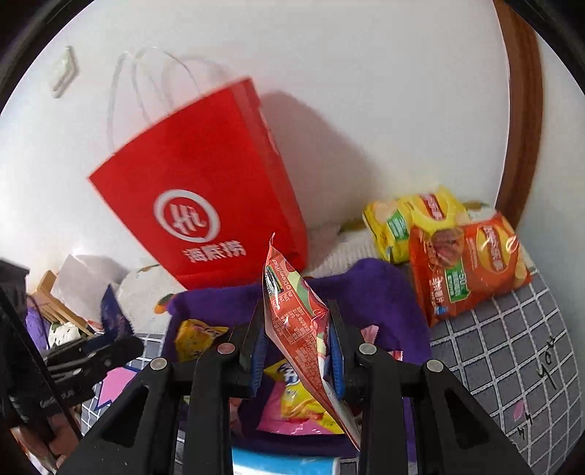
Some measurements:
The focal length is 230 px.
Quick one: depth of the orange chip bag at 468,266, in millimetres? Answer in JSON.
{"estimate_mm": 208}
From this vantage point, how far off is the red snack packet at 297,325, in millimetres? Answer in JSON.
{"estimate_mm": 99}
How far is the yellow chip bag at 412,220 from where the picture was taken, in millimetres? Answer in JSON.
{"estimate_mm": 278}
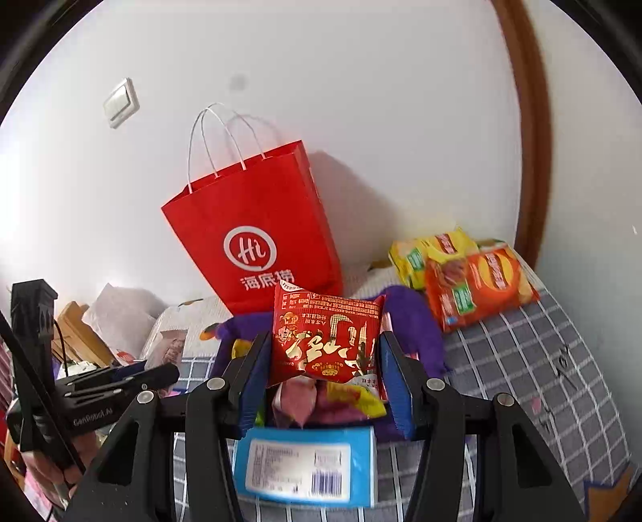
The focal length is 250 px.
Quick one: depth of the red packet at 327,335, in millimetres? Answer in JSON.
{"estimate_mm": 105}
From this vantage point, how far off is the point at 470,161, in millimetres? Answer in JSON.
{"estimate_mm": 393}
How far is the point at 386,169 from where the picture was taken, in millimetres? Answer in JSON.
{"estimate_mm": 410}
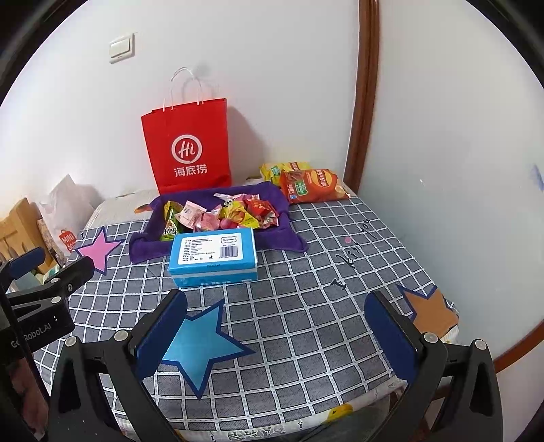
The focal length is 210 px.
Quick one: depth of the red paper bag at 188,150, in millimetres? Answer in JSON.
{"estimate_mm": 488}
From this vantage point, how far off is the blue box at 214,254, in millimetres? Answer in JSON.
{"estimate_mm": 344}
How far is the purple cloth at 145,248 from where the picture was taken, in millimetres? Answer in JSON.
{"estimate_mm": 381}
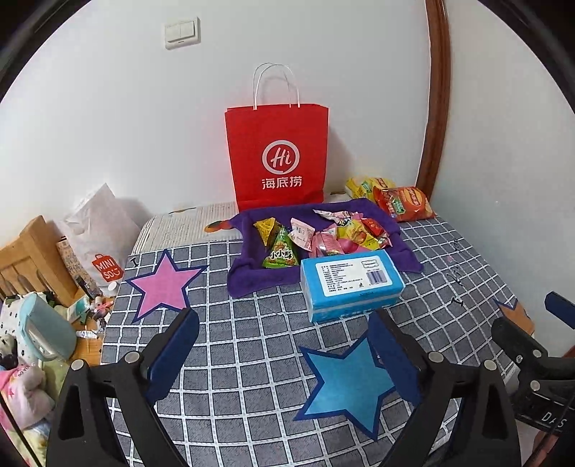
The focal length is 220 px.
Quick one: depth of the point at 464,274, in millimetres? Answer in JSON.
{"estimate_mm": 377}
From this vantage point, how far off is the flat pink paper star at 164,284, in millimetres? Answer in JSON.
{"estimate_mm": 388}
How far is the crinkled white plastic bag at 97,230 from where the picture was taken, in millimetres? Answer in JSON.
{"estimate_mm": 413}
